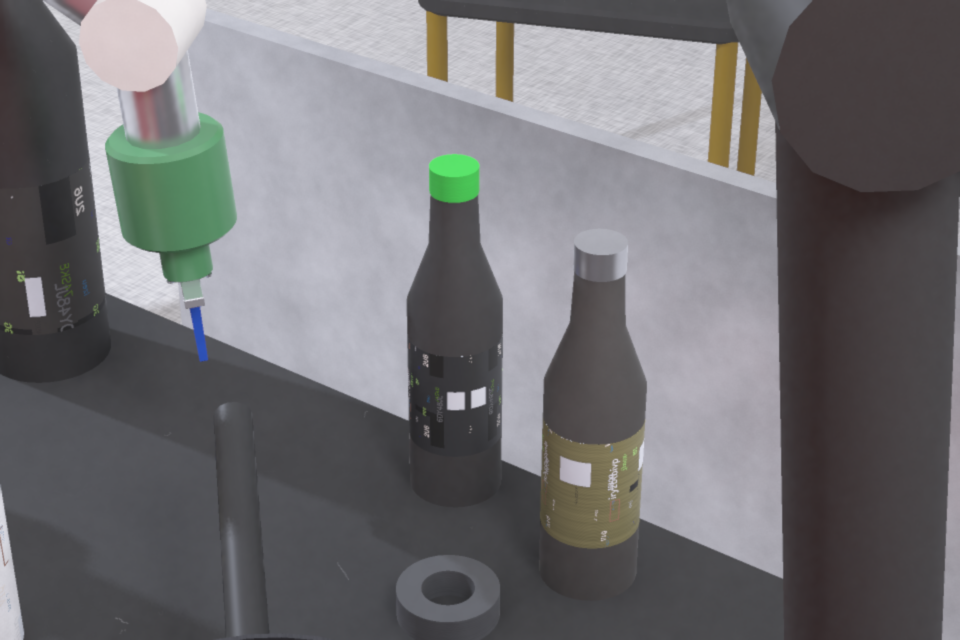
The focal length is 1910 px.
- From where this photo was taken, how far away is the bottle located at (593, 433)? Measure in meters. Number only.
= 1.09
- Which is further into the scene, the point at (90, 218) or the point at (118, 240)?
= point at (118, 240)
- What's the distance to the point at (431, 422) from the camera position? Measure in meters. Number only.
= 1.20
- How far away does the point at (951, 475) sit from the point where this was shot? Measure in meters. Number only.
= 1.30
